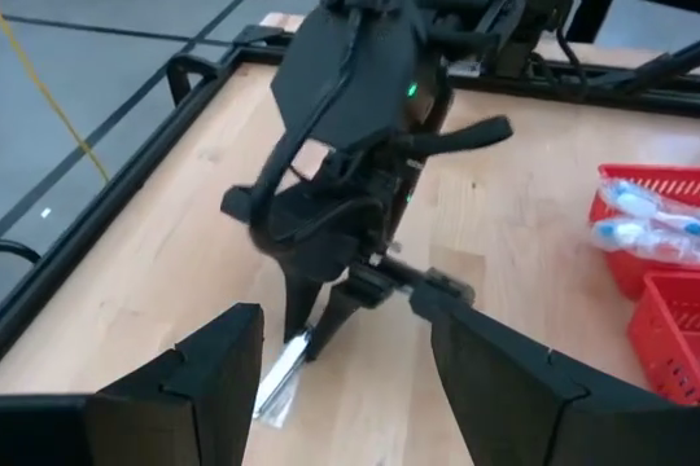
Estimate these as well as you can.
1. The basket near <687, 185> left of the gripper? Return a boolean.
False
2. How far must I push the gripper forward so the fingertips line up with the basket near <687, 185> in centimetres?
25.5
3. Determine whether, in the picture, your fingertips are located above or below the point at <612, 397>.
Above
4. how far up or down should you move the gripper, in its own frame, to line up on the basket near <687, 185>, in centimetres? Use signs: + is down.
2.5
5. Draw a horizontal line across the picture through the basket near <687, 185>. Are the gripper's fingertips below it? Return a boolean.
True
